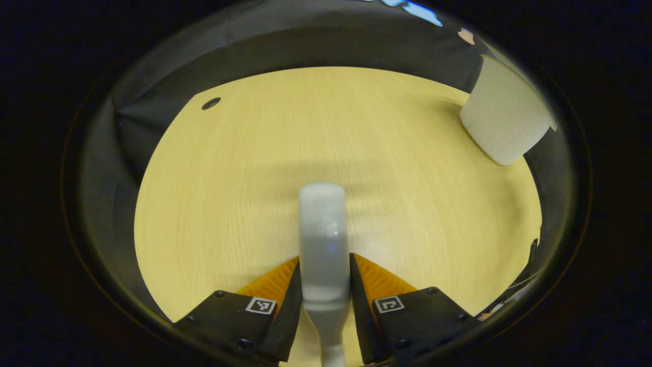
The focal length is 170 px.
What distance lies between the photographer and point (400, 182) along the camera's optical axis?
0.609 ft

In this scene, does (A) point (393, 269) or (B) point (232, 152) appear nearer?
(A) point (393, 269)

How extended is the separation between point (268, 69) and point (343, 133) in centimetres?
38.7

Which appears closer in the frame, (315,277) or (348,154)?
(315,277)

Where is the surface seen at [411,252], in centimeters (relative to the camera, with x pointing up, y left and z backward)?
(-8.3, -9.4, -14.8)

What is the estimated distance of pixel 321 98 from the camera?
0.263 metres

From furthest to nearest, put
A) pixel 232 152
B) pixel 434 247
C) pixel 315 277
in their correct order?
pixel 232 152, pixel 434 247, pixel 315 277

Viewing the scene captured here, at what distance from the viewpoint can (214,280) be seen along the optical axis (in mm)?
128

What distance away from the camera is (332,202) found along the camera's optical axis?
13.3 centimetres

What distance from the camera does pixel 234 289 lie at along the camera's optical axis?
0.414ft

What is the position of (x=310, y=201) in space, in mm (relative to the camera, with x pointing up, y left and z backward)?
(-14, 12, -133)

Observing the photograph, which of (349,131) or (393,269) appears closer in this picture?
(393,269)

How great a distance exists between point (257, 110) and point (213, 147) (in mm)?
110

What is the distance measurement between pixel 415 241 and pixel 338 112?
0.241 metres

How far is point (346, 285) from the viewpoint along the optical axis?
10.1 cm

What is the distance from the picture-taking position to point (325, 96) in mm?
266

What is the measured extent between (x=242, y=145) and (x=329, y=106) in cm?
16.2

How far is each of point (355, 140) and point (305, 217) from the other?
0.475 feet

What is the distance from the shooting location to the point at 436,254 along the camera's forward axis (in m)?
0.145

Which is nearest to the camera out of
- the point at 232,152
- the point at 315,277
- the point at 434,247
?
the point at 315,277

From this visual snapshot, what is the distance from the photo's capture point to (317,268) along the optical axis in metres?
0.107

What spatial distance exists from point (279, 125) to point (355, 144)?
4.77 inches

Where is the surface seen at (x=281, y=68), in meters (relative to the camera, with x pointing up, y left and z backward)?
(0.398, 0.131, -0.348)
